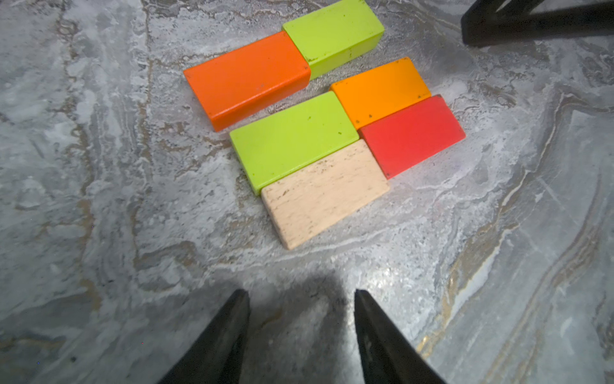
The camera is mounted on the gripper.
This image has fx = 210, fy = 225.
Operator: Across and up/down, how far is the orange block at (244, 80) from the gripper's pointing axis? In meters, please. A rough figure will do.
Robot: 0.03 meters left; 0.08 meters up
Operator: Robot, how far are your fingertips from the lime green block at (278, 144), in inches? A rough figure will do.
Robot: 3 inches
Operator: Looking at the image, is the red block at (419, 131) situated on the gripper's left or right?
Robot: Right
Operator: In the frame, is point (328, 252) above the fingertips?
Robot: Yes
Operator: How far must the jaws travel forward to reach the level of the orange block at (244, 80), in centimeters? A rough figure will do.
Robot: 5 centimeters
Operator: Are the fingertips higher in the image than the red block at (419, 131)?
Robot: No
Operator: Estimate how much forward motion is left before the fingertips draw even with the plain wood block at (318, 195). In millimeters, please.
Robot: 22 millimeters
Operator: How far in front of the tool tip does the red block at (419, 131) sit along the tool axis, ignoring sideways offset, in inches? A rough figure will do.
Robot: 2 inches
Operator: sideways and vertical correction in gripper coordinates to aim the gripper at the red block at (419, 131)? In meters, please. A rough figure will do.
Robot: 0.06 meters right; 0.06 meters up
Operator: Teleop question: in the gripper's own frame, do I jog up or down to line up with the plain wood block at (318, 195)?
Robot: Up
